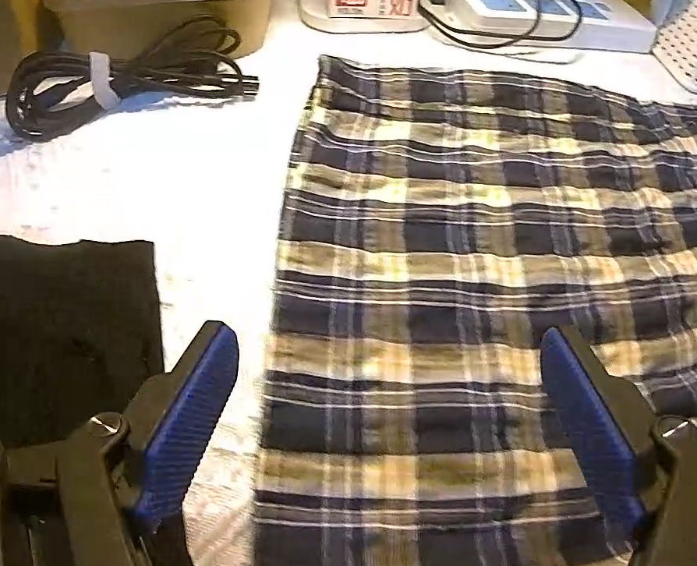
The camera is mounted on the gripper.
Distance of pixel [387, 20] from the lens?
297 mm.
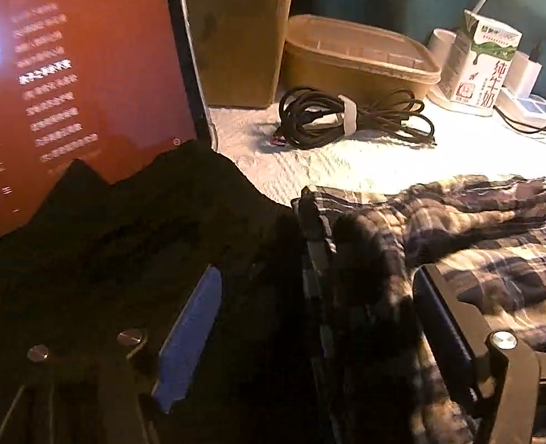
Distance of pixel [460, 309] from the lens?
82 mm.
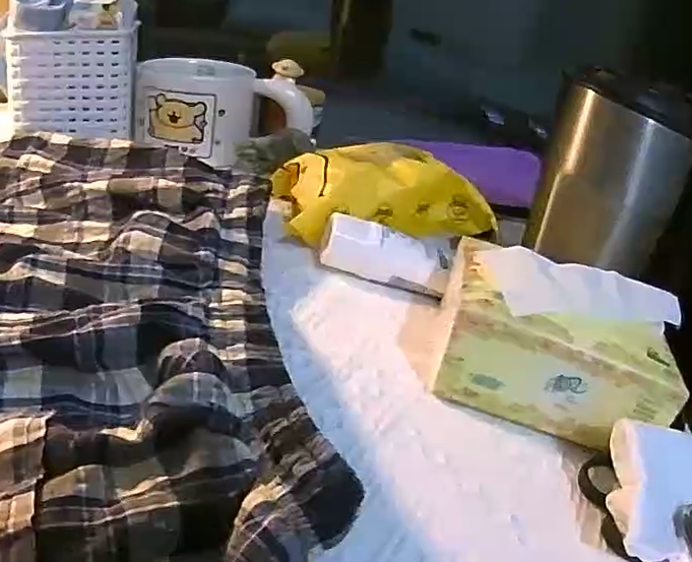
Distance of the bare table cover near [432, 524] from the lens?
225 mm.
